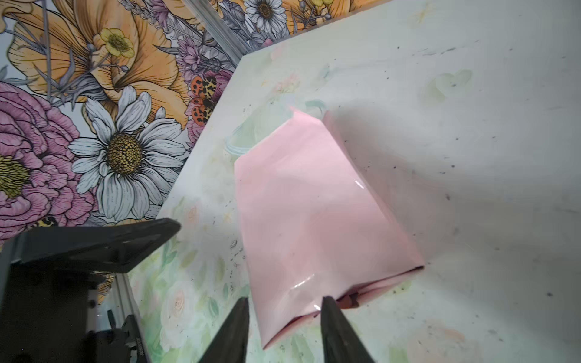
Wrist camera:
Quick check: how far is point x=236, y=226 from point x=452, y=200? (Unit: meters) approximately 0.302m
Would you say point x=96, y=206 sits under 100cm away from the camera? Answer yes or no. yes
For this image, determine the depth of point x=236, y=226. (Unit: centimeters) approximately 36.2cm
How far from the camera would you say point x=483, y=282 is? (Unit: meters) approximately 0.159m
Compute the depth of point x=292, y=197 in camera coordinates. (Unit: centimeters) approximately 20.3cm
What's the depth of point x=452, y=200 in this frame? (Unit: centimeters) approximately 19.1cm
